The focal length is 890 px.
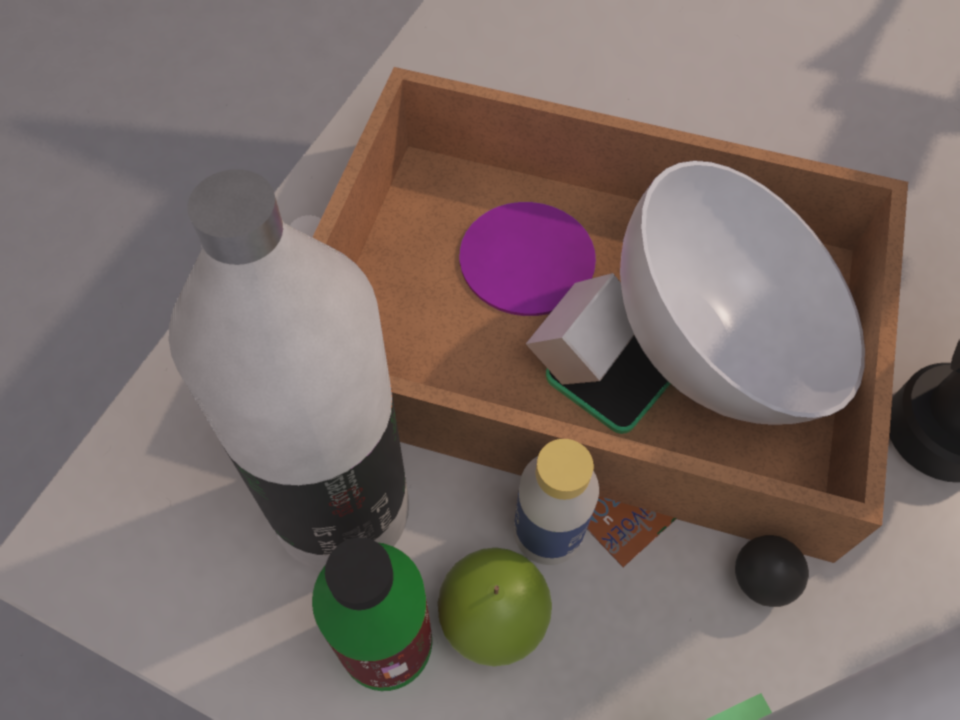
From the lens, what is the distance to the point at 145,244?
160.8 cm

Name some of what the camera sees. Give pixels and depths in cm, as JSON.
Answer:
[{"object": "bottle", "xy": [374, 613], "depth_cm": 41.2}]

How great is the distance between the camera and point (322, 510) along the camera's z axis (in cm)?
45.6

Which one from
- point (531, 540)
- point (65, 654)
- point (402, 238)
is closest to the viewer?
point (531, 540)

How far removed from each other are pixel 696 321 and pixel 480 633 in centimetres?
26.2

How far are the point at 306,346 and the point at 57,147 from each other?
5.296 feet

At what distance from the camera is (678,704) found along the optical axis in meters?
0.524

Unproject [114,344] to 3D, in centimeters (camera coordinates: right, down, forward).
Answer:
(-62.0, -2.6, 150.7)

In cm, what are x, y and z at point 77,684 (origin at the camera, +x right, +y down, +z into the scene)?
(-56.3, 45.4, 124.3)

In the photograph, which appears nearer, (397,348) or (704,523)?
(704,523)

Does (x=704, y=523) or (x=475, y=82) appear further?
(x=475, y=82)

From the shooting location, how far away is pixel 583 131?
0.656 metres

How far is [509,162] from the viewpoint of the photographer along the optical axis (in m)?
0.708

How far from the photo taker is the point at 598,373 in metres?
0.573

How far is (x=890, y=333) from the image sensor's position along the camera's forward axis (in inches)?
22.12

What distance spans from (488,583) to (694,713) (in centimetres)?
14.9

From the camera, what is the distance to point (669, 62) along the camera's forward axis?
781 millimetres

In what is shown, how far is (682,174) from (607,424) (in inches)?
6.79
